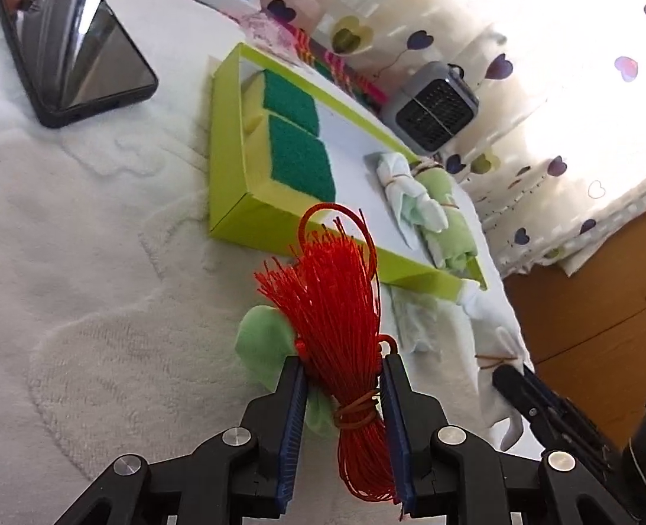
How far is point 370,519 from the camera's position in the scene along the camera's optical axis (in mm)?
153

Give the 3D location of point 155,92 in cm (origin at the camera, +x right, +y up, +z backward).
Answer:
(-10.4, 10.4, -19.0)

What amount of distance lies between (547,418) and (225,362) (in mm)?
185

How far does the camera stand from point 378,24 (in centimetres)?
47.1

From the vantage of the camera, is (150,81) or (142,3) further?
(142,3)

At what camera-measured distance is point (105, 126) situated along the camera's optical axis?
6.07 inches

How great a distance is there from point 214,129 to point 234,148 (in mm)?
44

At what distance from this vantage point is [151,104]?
184 mm

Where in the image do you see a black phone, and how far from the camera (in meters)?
(70, 42), 0.140 meters

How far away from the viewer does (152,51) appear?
0.202 meters

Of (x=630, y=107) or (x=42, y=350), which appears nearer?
(x=42, y=350)

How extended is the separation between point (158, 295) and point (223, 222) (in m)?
0.046

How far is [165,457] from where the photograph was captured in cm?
10.9

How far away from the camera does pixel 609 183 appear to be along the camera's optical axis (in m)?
0.721

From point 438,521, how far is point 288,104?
0.961 feet

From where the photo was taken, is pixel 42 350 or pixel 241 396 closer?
pixel 42 350

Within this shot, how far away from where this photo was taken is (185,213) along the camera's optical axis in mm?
171

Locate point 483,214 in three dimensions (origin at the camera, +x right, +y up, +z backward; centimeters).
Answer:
(46.5, 14.1, -98.1)

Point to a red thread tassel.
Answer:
(337, 297)
